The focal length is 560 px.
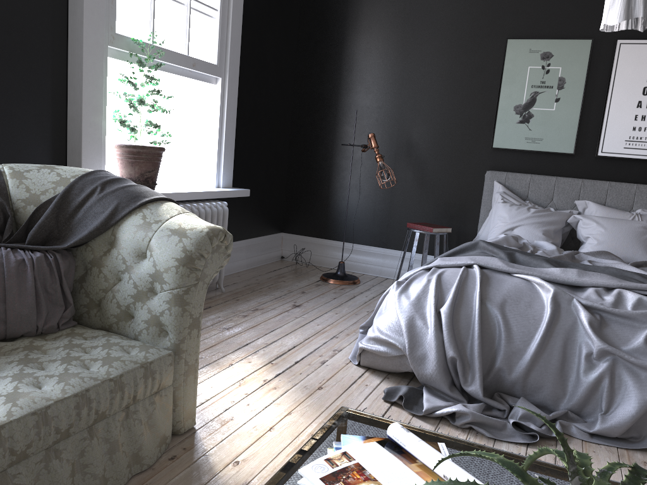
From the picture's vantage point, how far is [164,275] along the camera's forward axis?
7.97ft

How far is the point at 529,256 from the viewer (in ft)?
12.1

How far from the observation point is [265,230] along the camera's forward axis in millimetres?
6448

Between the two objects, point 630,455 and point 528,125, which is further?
point 528,125

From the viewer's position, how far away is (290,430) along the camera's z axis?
2675 mm

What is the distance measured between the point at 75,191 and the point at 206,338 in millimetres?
1549

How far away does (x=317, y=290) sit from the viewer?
5.45 metres

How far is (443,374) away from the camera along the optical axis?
10.2 ft

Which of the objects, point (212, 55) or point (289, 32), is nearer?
point (212, 55)

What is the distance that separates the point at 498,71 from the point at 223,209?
10.1ft

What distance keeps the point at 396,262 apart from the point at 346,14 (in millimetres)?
2797

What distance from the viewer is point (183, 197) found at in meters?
4.49

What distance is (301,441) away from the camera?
102 inches

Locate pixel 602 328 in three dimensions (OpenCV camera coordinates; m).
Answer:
(1.51, 0.41, 3.04)

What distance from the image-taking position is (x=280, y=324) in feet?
14.0

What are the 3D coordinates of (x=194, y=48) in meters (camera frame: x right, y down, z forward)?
(-1.08, -1.71, 4.67)

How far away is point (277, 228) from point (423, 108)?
2167 millimetres

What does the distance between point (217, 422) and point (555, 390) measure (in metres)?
1.79

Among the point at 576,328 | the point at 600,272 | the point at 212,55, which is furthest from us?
the point at 212,55

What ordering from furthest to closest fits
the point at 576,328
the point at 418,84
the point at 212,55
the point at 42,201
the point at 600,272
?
the point at 418,84
the point at 212,55
the point at 600,272
the point at 576,328
the point at 42,201

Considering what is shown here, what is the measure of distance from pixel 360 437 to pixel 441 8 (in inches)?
214

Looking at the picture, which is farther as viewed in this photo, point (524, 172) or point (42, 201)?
point (524, 172)

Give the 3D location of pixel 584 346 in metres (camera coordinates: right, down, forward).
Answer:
(1.40, 0.50, 3.02)
